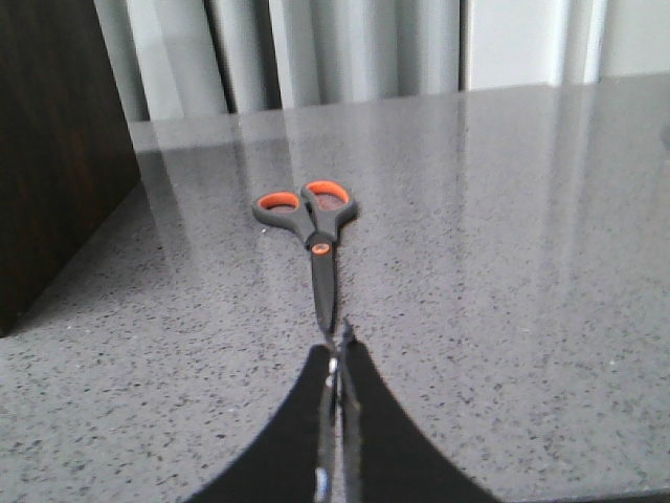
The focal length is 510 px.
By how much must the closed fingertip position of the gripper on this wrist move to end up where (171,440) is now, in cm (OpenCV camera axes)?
(-6.9, 4.9, 9.2)

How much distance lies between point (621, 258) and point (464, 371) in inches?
5.58

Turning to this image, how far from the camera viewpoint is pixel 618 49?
711 mm

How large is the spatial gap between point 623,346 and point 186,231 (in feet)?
0.97

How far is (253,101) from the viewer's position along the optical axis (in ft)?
2.39

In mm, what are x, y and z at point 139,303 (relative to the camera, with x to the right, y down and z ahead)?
(-118, 37, 305)

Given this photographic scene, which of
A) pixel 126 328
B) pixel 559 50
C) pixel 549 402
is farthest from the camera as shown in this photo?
pixel 559 50

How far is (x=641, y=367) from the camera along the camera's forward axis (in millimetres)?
224

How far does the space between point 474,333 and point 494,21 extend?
56.3 centimetres

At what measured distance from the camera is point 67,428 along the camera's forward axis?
0.726 feet

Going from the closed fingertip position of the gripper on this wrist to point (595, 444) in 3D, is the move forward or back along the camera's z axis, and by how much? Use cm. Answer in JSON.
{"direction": "forward", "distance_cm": 7.3}

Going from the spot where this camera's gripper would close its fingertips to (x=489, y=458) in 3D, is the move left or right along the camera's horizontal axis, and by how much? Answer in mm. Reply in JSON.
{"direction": "right", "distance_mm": 54}

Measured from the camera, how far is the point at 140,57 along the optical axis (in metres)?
0.69

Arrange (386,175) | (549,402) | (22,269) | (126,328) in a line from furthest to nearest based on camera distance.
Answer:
(386,175), (22,269), (126,328), (549,402)

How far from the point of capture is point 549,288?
28.3 cm

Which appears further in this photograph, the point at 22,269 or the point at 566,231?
the point at 566,231

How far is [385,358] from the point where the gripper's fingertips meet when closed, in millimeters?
129

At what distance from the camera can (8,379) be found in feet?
0.83

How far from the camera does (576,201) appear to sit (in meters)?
0.38

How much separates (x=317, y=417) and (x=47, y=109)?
341 mm

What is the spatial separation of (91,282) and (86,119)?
0.14 m

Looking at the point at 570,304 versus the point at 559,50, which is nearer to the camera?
the point at 570,304

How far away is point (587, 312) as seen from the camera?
261mm

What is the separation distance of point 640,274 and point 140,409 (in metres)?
0.27

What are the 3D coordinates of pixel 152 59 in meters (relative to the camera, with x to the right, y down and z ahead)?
(-0.249, -0.242, 0.689)

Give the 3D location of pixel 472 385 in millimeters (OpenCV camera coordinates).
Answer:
(58, 62, 222)

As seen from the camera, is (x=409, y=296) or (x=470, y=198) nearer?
(x=409, y=296)
